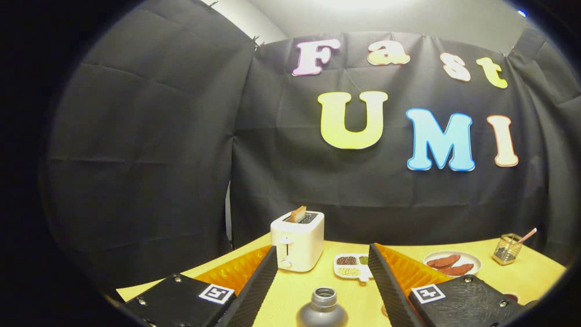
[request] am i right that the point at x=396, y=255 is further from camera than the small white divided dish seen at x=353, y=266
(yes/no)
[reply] No
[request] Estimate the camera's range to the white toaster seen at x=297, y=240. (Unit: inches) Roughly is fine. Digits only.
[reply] 17
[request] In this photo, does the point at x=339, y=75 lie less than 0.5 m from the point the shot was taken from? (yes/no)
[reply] No
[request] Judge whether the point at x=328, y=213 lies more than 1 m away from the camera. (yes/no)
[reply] No
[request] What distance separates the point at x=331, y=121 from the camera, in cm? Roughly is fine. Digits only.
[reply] 81
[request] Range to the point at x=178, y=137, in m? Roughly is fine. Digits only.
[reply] 0.72
